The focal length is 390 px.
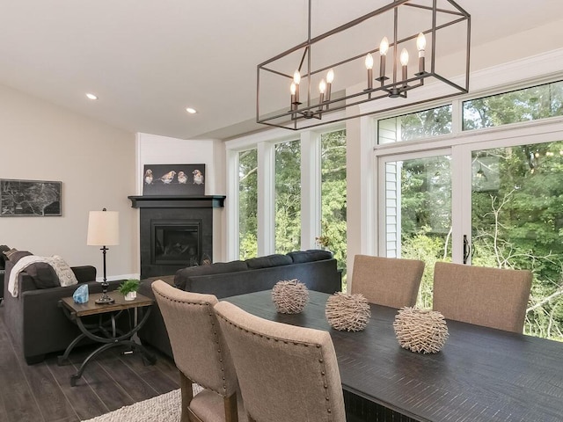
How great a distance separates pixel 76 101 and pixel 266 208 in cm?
367

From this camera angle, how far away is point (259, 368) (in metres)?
1.16

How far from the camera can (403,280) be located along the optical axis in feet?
8.25

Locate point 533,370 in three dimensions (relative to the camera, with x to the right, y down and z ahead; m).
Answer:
(0.89, 0.56, 1.38)

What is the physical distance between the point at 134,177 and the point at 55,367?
4.91 metres

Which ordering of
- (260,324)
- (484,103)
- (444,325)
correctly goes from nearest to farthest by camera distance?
(260,324)
(444,325)
(484,103)

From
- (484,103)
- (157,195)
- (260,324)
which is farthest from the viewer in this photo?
(157,195)

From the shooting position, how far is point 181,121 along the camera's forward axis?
6496mm

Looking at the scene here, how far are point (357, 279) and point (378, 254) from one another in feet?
5.48

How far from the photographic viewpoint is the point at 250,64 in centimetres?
439

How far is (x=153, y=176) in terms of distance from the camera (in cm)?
741

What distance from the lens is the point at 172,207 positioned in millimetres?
7281

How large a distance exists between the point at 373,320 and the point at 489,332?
53cm

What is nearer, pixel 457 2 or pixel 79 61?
pixel 457 2

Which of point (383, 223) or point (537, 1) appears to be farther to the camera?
point (383, 223)

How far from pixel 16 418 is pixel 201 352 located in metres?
1.83

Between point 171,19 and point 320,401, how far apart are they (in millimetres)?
3794

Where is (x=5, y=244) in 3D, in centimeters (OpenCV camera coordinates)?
(-450, 55, 638)

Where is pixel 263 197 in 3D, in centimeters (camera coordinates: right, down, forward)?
(-30, -22, 643)

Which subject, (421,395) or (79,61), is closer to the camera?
(421,395)

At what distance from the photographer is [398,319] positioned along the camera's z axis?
5.40ft

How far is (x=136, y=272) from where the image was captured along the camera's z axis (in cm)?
770

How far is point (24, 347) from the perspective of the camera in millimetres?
3322
